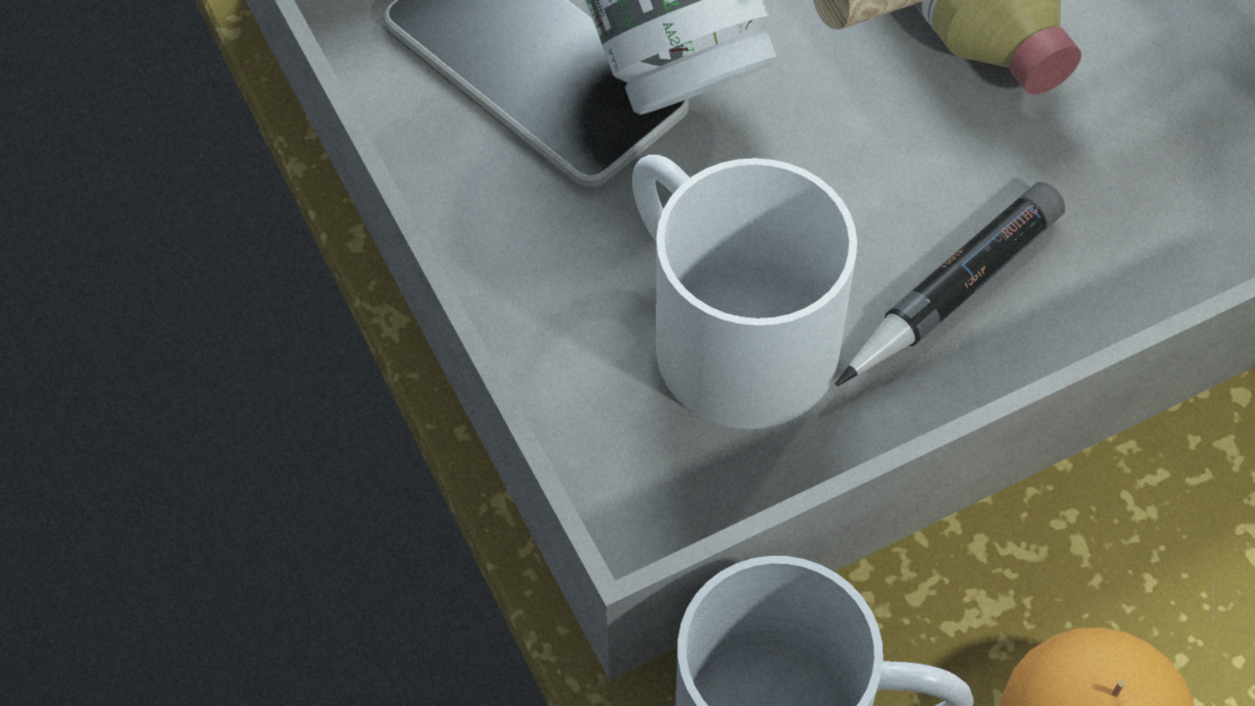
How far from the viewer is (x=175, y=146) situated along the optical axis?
6.668 ft

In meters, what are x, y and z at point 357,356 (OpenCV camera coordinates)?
(-0.263, 0.003, 1.902)

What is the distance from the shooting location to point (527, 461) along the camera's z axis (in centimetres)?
73.9

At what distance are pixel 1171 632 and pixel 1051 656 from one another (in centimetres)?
9.0

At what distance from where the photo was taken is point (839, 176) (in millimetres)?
892

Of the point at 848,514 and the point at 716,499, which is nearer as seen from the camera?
the point at 848,514

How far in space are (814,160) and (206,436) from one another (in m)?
1.091

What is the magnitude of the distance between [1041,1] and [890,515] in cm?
26.0

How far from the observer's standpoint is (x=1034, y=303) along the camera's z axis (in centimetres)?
85.7

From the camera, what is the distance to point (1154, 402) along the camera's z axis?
32.19 inches

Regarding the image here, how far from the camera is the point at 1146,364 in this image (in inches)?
30.54

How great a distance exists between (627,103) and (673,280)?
0.546 feet

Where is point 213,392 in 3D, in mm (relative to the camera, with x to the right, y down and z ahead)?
(-400, 38, 1883)

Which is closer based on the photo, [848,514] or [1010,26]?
[848,514]

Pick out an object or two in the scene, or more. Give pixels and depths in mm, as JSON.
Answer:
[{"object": "mug", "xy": [747, 269], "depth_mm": 859}, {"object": "marker", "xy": [960, 277], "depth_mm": 842}]

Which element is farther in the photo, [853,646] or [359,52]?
[359,52]

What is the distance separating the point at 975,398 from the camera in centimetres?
83.3

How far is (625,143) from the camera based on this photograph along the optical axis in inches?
35.14
